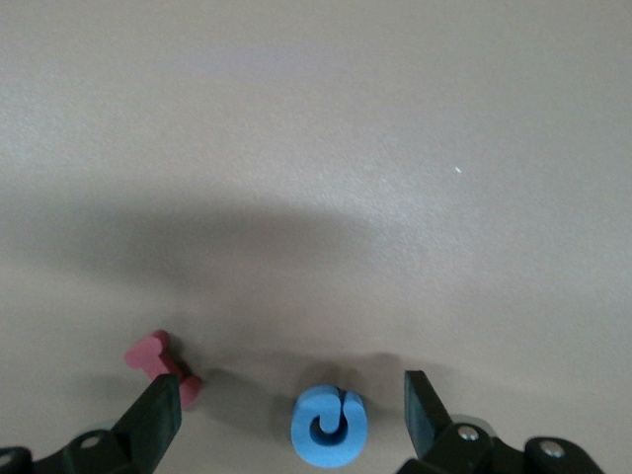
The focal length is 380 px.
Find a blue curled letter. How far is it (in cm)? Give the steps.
Position in the image: (330, 424)
Edges: (292, 420), (367, 433)
Apparent size = sqrt((367 - 292)**2 + (433 - 420)**2) = 76 px
Actual size ~ 3.0 cm
Distance from the camera = focal length * actual size / apparent size = 380 * 3.0 / 76 = 15.0 cm
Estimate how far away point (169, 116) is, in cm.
14.9
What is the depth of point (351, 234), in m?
0.155
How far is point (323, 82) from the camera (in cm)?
15.0
